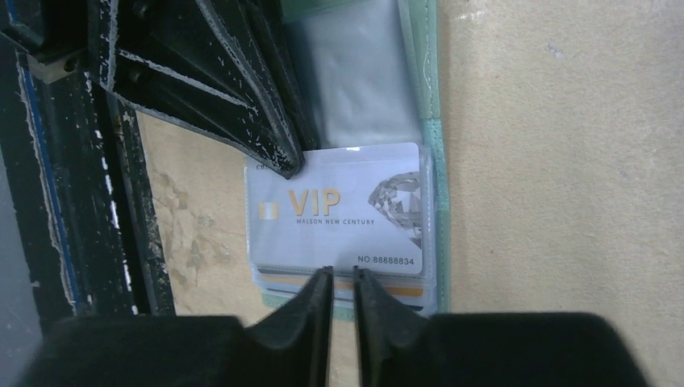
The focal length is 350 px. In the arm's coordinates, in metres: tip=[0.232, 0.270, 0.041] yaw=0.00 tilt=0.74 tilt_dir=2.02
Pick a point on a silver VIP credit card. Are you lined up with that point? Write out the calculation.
Silver VIP credit card: pixel (339, 210)
Going straight down, the gripper lands at: (351, 275)
Offset right in the picture ~ -0.006 m
Offset up in the picture ~ 0.029 m
Picture right, in the arm's axes = (cos(yaw), sin(yaw)) = (cos(0.00), sin(0.00)) = (1.000, 0.000)
Picture up, in the arm's axes = (-sin(yaw), cos(yaw)) = (0.000, 1.000)
Move = offset right * picture right + offset up * picture up = -0.006 * (1.000, 0.000) + 0.029 * (0.000, 1.000) = (-0.006, 0.029) m
Goal = tip + move = (0.232, 0.270) + (-0.006, 0.029) = (0.226, 0.299) m
Length of the move = sqrt((-0.006)**2 + 0.029**2) = 0.030 m
Lined up (within 0.02 m)? 0.030 >= 0.02, so no
